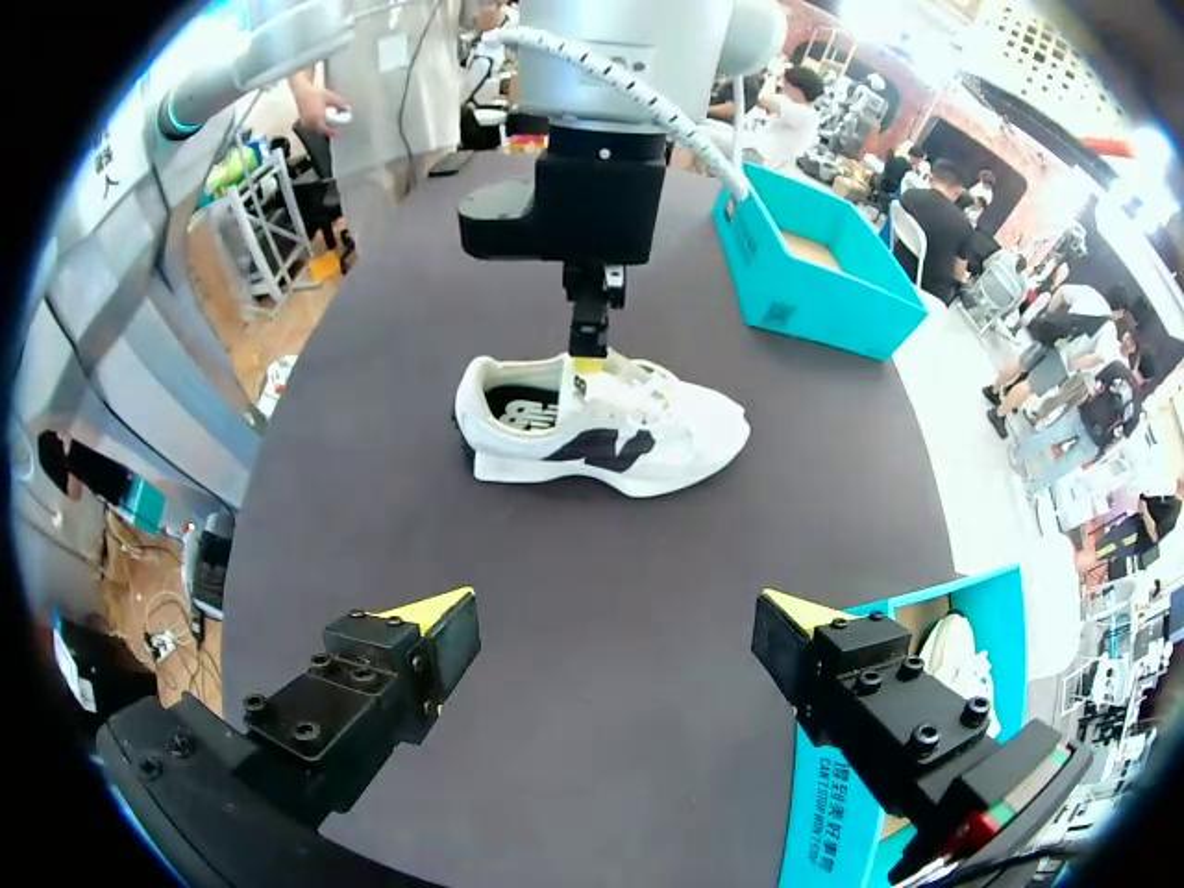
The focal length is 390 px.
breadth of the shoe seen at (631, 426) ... 11 cm
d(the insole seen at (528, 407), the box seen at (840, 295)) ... 45 cm
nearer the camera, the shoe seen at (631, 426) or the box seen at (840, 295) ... The shoe
